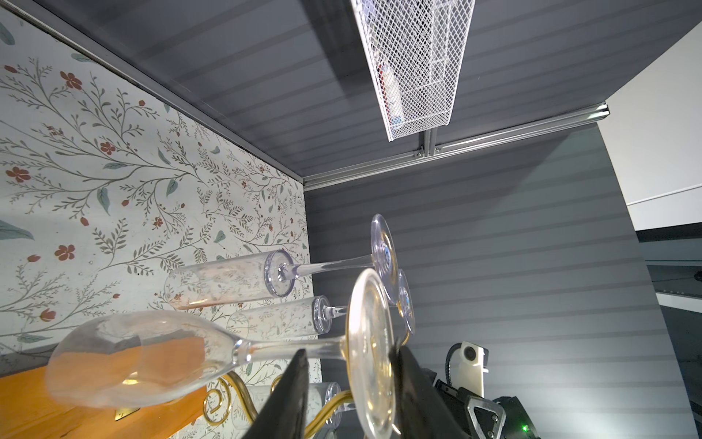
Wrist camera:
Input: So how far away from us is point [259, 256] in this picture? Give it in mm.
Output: approx. 241 millimeters
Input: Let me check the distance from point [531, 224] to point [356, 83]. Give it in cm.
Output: approx. 63.6 centimeters
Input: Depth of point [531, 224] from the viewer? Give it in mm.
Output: approx. 731 millimeters
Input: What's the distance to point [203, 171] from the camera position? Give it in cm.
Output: approx. 46.5 centimeters
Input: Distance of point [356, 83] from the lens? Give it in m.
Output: approx. 0.494 meters
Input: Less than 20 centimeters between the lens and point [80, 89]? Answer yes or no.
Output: no
